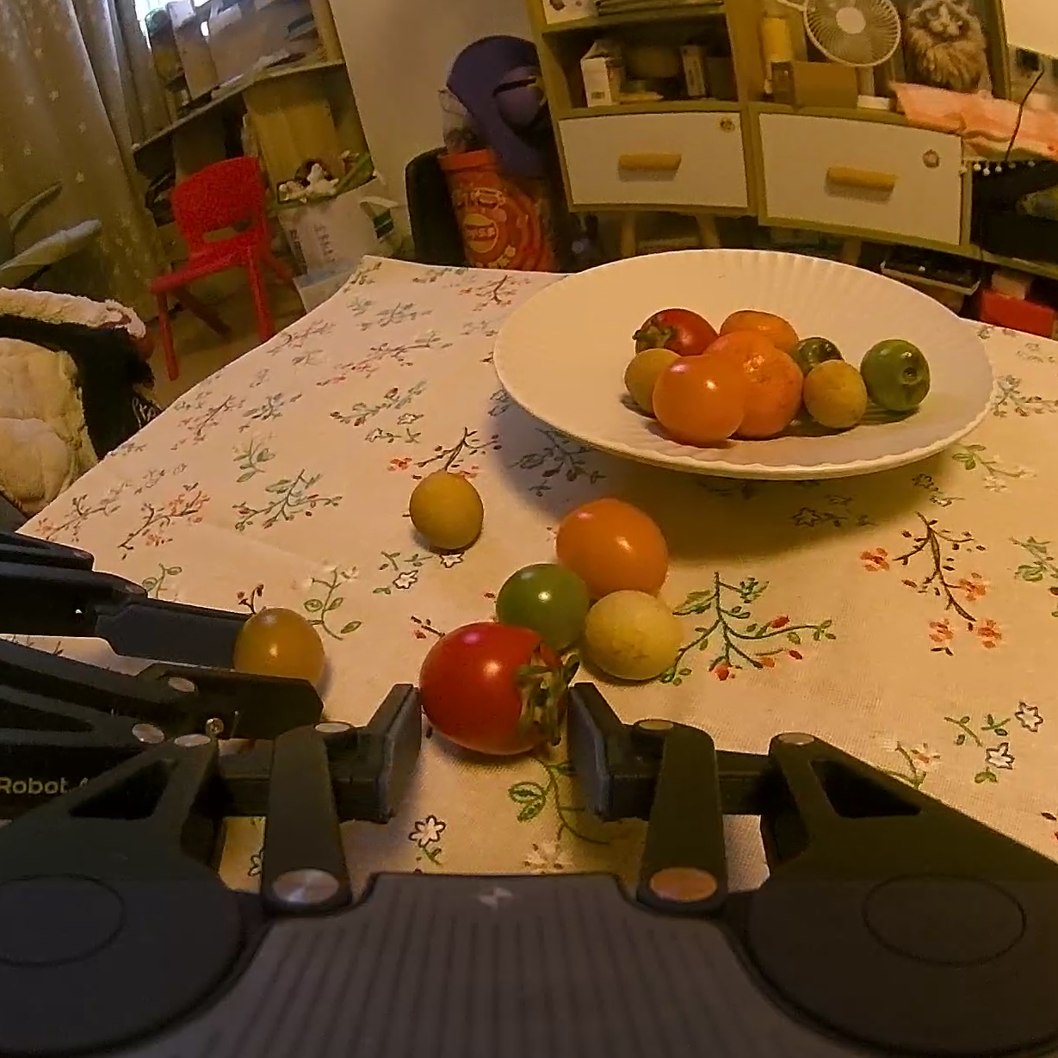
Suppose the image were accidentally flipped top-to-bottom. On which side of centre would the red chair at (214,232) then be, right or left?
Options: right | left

left

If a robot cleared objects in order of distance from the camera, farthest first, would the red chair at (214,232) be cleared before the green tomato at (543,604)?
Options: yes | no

yes

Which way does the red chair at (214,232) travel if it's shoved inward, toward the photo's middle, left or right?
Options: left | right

right

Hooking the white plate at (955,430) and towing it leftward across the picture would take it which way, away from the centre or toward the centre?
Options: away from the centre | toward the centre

toward the centre

